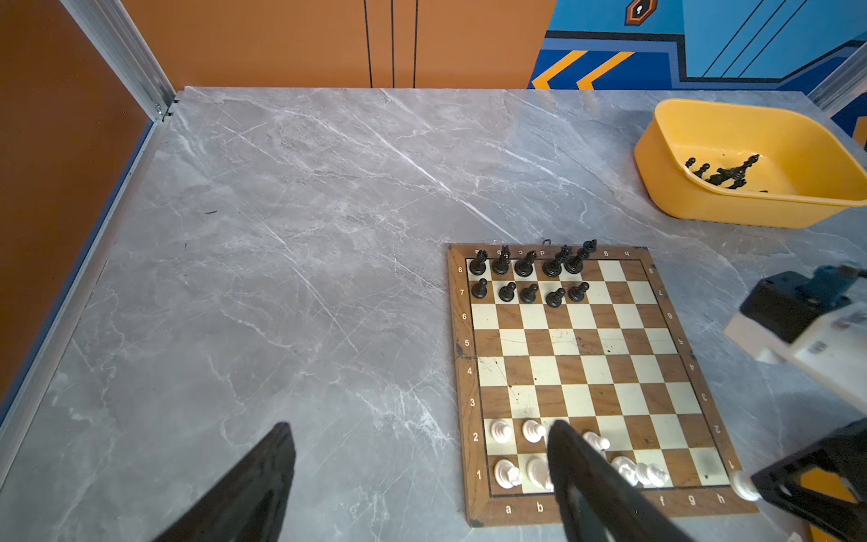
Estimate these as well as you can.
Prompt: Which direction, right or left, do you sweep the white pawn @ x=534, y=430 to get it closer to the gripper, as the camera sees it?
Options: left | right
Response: left

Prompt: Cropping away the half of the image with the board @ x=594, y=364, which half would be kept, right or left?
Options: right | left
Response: left

